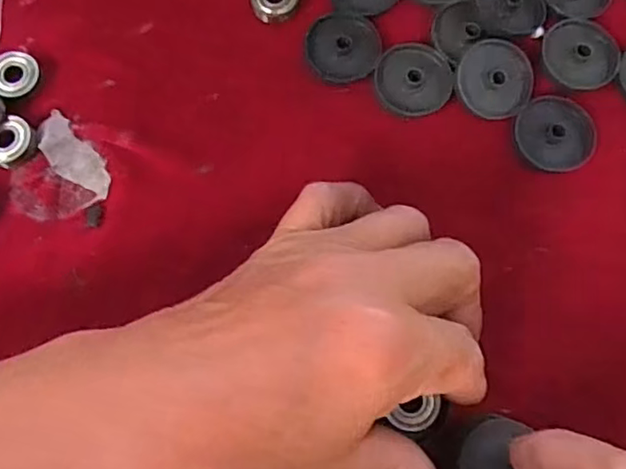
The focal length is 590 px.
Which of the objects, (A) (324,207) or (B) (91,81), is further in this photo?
(B) (91,81)

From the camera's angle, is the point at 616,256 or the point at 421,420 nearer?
the point at 421,420

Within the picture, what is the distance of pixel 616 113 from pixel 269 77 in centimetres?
15.1

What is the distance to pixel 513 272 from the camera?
0.814ft

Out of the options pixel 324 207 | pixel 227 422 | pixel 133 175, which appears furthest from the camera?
pixel 133 175

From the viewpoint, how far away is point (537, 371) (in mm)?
240

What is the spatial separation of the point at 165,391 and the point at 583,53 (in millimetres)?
224

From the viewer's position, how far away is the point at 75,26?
10.13 inches

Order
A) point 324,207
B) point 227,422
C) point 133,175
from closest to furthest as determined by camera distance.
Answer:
point 227,422, point 324,207, point 133,175

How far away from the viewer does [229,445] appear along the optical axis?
0.479 ft

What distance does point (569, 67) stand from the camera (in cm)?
26.1

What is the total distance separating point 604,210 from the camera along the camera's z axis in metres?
0.253

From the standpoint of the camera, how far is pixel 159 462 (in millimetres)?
144

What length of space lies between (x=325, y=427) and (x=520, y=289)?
128mm

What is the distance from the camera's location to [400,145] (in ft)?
0.832

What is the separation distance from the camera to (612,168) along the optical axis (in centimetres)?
25.6

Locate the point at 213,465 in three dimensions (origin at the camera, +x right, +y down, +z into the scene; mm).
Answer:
(-24, 56, 146)

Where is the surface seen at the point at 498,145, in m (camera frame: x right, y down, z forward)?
(0.079, -0.039, 0.255)

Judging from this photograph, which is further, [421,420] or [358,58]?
[358,58]

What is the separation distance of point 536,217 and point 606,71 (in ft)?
0.243

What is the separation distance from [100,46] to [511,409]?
23.0 cm

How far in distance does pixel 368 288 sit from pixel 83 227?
133 mm

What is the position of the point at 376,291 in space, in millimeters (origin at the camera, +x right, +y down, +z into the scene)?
(17, 16, 168)
